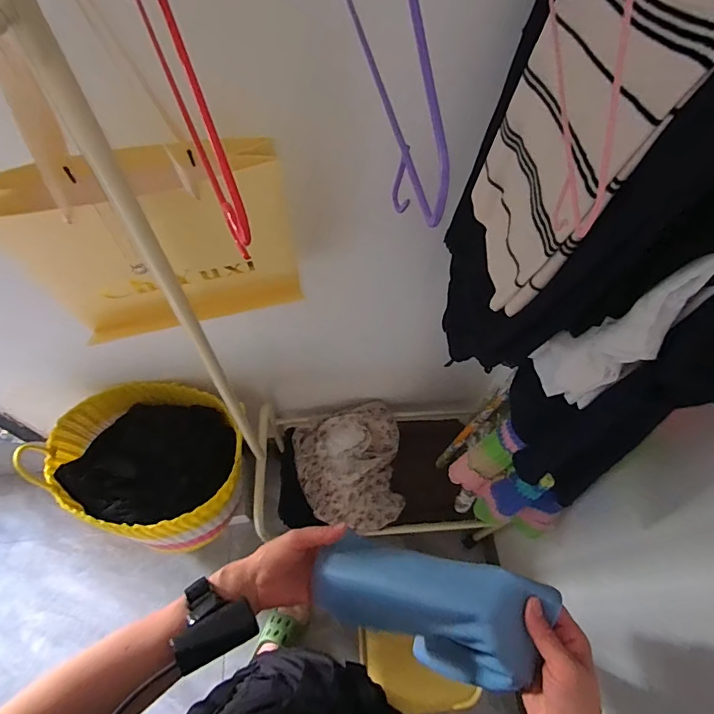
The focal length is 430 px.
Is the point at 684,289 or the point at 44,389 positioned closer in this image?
the point at 684,289

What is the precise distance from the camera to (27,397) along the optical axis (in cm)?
111.5

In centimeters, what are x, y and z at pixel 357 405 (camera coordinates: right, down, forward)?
(0.5, 14.4, 128.7)

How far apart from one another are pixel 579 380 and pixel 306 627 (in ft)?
3.84

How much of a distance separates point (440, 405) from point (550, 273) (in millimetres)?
943

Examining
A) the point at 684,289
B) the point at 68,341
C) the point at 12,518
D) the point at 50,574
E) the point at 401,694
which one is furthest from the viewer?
the point at 12,518

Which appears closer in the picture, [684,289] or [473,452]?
[684,289]

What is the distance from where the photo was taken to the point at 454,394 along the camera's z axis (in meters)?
1.28

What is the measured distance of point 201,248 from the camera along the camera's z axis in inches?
22.54

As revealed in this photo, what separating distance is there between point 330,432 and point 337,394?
4.30 inches

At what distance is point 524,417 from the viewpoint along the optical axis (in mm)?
692

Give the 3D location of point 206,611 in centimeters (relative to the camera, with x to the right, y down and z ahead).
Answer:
(-13.8, 23.5, 40.2)

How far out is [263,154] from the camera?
50.0 cm

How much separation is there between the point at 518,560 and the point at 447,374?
0.54 m

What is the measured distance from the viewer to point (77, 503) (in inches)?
37.44

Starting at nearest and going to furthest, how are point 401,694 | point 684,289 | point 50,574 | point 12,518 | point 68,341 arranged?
1. point 684,289
2. point 401,694
3. point 68,341
4. point 50,574
5. point 12,518

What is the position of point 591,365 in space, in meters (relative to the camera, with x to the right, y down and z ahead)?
(0.251, 0.009, 0.457)

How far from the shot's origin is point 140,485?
101.8cm

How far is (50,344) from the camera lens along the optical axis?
3.586ft

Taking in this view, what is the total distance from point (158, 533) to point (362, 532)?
1.559 feet

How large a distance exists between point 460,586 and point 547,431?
0.935 ft

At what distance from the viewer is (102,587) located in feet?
4.29

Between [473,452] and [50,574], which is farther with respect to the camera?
[50,574]
